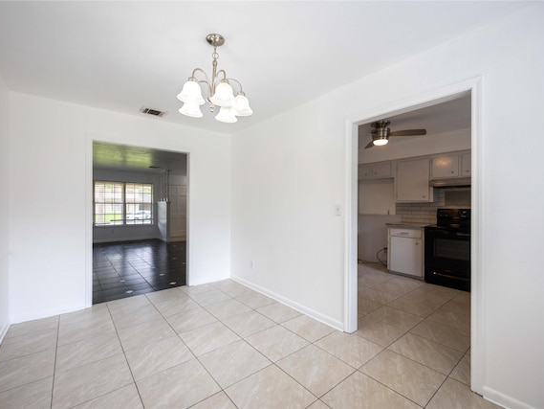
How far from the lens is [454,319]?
2.89 metres

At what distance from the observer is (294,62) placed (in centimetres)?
216

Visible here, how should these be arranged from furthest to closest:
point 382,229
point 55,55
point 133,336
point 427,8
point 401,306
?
point 382,229 > point 401,306 > point 133,336 > point 55,55 > point 427,8

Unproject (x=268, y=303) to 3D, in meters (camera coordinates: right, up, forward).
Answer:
(-0.05, -1.29, 3.30)

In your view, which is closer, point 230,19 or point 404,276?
point 230,19

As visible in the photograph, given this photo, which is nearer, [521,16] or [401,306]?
[521,16]

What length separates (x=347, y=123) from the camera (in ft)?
8.37

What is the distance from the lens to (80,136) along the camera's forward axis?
3.05 metres

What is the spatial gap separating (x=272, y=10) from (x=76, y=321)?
350cm

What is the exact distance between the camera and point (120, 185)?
28.9 feet

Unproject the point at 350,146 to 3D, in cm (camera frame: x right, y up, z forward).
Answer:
(78, 58, 253)

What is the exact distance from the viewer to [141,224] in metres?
9.18

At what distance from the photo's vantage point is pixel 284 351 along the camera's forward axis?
221cm

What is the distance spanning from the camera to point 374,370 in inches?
77.4

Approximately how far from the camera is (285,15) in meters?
1.62

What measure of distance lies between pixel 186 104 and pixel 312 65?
1169 mm

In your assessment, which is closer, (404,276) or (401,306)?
(401,306)

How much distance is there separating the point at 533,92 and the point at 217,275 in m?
4.09

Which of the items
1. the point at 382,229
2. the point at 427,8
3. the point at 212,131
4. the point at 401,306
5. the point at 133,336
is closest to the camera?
the point at 427,8

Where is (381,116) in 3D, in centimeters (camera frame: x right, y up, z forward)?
(102, 82, 236)

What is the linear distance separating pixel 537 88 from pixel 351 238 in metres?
1.64

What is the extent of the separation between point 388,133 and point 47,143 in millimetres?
4251

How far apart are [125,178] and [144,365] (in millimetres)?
8314
